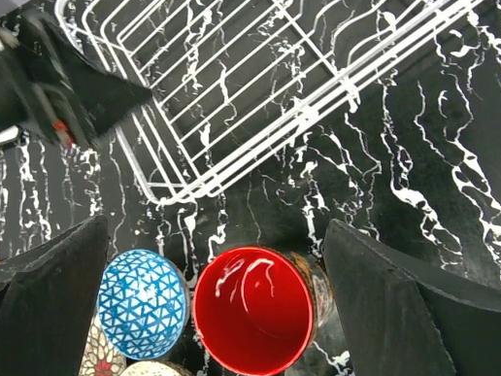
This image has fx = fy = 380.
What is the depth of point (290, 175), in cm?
42.5
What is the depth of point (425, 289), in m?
0.080
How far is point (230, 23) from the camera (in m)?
0.487
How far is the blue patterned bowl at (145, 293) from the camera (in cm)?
40.5
